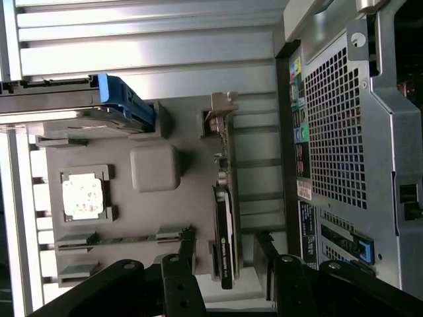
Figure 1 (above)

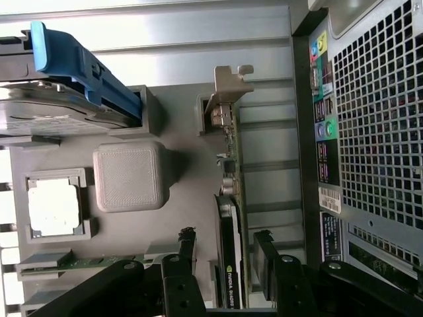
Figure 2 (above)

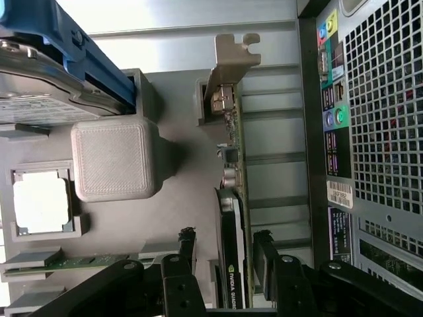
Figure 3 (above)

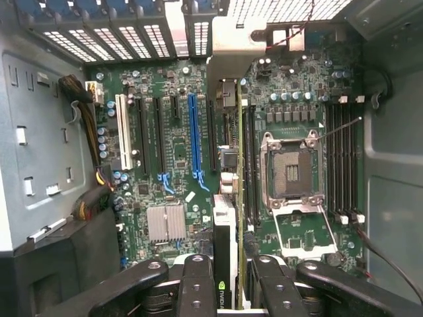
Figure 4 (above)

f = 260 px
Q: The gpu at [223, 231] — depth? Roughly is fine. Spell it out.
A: Twelve centimetres
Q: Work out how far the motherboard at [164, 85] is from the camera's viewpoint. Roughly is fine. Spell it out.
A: Thirty-one centimetres
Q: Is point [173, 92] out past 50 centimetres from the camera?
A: No
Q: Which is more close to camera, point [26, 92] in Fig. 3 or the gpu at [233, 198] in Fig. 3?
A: Point [26, 92] in Fig. 3
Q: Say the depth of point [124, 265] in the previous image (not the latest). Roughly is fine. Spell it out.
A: Ten centimetres
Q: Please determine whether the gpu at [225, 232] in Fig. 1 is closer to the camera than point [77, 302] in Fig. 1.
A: No
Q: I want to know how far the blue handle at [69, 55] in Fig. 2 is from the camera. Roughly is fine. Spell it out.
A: Nine centimetres
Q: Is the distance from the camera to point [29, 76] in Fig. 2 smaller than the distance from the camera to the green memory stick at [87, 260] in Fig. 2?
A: Yes
